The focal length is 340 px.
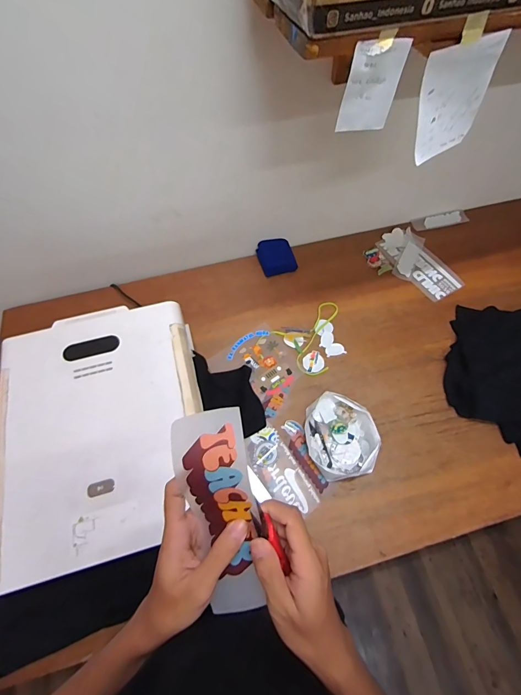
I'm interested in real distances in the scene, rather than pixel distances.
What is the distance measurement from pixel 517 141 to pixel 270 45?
0.846m

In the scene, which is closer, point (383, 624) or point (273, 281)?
point (273, 281)

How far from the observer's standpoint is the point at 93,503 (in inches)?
24.23

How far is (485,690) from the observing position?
119.8 centimetres

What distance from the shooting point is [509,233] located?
118.0 cm

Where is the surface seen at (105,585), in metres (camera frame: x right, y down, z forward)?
(-0.301, 0.461, 0.652)

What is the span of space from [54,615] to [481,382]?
3.499ft

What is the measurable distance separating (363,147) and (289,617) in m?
1.062

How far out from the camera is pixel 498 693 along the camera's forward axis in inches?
47.24

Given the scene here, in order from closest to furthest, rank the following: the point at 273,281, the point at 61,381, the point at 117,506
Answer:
the point at 117,506 < the point at 61,381 < the point at 273,281

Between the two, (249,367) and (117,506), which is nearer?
(117,506)

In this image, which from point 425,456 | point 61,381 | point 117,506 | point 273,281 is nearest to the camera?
point 117,506

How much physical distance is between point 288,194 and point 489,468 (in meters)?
0.904

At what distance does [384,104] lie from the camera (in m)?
0.487

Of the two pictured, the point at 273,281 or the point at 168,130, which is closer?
the point at 168,130

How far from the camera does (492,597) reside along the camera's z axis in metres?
1.336

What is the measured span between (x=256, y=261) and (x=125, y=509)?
79.9 cm

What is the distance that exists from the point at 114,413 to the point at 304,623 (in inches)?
21.02

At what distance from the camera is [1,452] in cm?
65.3

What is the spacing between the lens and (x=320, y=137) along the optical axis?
89.6cm

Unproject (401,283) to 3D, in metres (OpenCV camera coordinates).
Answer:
(0.443, -0.201, 1.055)

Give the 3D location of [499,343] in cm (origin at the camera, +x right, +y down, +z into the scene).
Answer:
(64.6, -1.0, 91.0)

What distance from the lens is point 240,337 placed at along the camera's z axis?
0.970 metres
